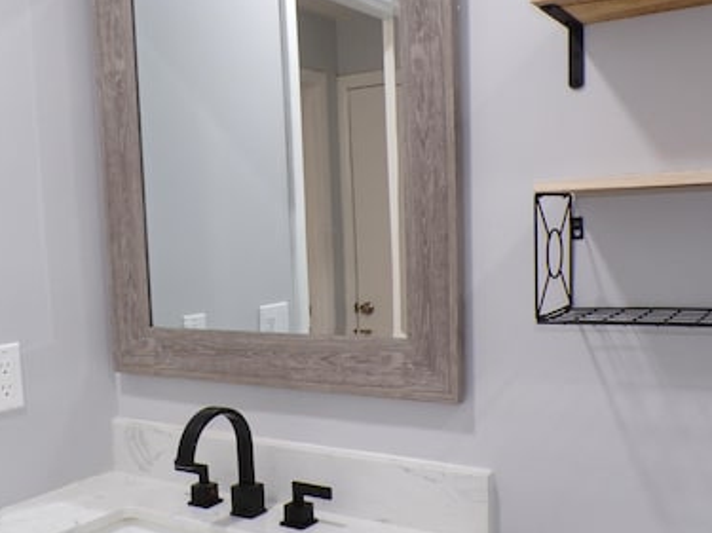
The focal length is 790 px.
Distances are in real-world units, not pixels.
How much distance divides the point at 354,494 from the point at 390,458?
3.8 inches

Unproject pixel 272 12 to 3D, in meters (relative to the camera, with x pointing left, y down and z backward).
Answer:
(0.15, -0.44, -1.40)

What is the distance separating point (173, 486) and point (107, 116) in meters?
0.74

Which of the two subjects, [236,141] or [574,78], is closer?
[574,78]

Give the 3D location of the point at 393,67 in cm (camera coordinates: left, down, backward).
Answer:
(-6, -30, -125)

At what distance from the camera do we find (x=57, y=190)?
1522mm

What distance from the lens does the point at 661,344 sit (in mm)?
1093

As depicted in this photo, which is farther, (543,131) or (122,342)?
(122,342)

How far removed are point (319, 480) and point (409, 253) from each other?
17.1 inches

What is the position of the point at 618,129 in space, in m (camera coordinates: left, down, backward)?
(-0.36, -0.18, -1.12)

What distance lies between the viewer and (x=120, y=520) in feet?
4.59

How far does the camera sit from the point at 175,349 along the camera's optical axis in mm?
1519

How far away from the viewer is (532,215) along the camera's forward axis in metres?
1.18

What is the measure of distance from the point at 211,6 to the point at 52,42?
12.4 inches

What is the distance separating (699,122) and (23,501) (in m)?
1.29

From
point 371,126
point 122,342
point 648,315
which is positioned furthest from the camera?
point 122,342

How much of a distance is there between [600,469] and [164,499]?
0.79m

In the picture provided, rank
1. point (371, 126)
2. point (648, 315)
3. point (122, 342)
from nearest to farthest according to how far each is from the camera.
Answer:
point (648, 315) → point (371, 126) → point (122, 342)

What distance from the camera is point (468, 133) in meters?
1.23

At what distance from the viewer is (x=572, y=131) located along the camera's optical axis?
3.77 ft

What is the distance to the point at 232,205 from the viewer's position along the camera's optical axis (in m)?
1.47

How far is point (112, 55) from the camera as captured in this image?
1.56m

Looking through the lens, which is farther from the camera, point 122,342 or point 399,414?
point 122,342
